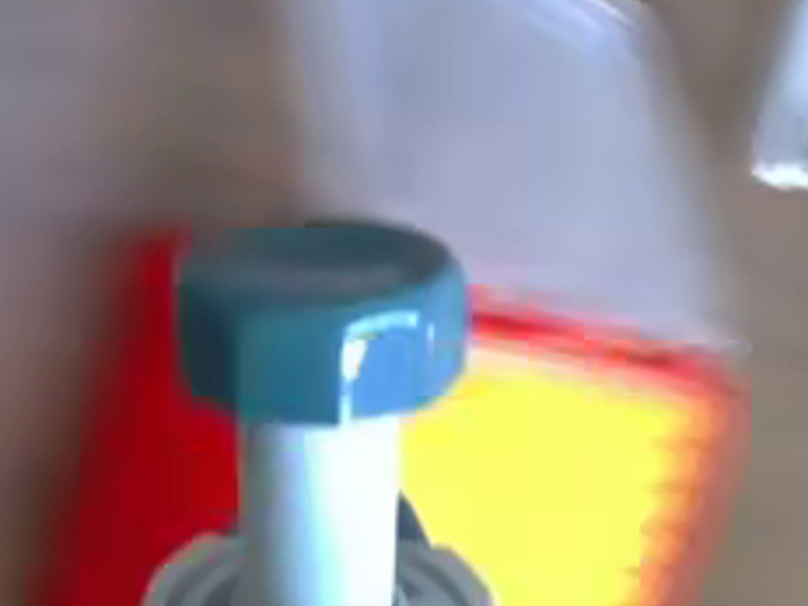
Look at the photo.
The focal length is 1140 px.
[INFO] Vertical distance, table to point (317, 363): 0.118 meters
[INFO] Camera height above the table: 0.160 meters
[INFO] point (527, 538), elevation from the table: 0.055 meters
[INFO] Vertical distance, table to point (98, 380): 0.000 meters
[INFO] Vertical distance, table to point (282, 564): 0.115 meters
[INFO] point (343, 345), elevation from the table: 0.119 meters
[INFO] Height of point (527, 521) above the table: 0.055 meters
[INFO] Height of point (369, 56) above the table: 0.000 meters
